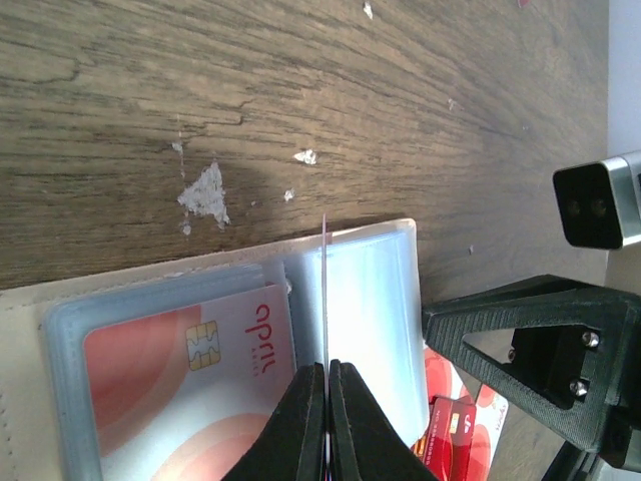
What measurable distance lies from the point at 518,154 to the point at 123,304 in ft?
0.955

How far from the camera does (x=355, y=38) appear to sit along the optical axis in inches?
6.24

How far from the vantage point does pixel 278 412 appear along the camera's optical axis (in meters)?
0.068

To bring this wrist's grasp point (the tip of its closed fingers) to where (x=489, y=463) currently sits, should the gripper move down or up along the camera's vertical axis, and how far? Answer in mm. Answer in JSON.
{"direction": "down", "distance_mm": 114}

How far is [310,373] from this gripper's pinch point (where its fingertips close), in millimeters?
13

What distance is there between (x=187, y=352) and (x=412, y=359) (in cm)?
10.8

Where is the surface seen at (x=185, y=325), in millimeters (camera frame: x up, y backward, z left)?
(-20, -98, 35)

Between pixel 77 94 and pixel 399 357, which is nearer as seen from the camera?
pixel 77 94

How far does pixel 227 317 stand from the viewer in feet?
0.347

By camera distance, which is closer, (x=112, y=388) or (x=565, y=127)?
(x=112, y=388)

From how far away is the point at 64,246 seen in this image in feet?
0.290

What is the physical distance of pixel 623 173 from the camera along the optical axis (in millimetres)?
168

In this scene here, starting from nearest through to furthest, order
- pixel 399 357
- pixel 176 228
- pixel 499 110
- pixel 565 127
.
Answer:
pixel 176 228 → pixel 399 357 → pixel 499 110 → pixel 565 127

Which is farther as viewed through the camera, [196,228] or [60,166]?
[196,228]

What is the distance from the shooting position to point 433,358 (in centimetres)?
20.6

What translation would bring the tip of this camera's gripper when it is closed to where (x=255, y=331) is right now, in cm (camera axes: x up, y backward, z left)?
(1.0, -1.7, 2.0)

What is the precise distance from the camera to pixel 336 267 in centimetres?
14.2

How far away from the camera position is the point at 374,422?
6.4 centimetres

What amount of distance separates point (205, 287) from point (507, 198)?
0.795 ft

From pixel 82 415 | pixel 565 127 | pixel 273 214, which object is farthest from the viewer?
pixel 565 127

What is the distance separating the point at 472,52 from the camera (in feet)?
0.772

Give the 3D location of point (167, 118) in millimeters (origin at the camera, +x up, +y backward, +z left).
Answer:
(34, -105, 42)

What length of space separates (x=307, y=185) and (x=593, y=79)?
19.84 inches

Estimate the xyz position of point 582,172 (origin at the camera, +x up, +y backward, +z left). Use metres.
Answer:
(0.034, -0.185, -0.123)

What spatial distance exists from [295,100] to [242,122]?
0.025 m

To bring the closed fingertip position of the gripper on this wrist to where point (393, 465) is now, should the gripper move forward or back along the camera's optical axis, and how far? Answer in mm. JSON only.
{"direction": "back", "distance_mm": 43}

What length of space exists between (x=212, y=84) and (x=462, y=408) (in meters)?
0.213
